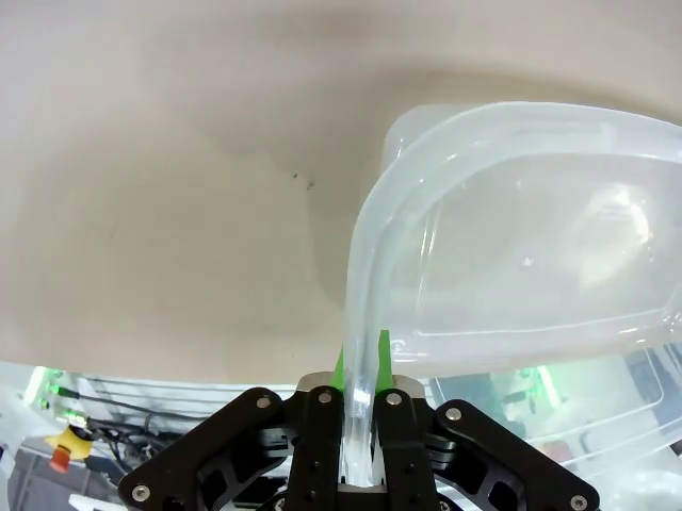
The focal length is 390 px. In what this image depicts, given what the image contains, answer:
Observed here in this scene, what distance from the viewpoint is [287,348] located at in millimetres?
239

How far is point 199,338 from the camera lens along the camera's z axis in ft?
0.758

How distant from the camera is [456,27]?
13.5 cm

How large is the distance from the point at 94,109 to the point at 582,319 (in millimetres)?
319

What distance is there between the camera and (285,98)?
0.498ft

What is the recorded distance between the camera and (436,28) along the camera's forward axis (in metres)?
0.136

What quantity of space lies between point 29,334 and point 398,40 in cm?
31.7

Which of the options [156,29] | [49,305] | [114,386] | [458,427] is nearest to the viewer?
[458,427]

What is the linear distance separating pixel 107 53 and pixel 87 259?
11.8cm

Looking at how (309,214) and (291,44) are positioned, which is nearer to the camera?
(291,44)

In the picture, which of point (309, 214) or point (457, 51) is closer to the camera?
point (457, 51)

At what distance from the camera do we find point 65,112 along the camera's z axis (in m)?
0.143

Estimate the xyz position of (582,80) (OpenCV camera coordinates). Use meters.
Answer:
(0.117, -0.088, 0.147)

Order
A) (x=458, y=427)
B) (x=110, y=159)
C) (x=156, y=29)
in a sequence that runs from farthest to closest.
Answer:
(x=110, y=159) > (x=156, y=29) > (x=458, y=427)

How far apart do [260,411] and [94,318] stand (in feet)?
0.595

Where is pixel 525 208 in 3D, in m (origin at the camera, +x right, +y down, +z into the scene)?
(0.094, -0.027, 0.180)

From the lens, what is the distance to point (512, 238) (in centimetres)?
19.1

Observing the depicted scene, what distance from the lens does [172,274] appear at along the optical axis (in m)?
0.201

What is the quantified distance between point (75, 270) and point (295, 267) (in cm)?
13.8

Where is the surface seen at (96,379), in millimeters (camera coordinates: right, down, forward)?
(-360, 174, 471)

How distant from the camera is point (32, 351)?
23.9 centimetres

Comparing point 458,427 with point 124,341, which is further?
point 124,341

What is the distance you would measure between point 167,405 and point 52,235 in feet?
1.332
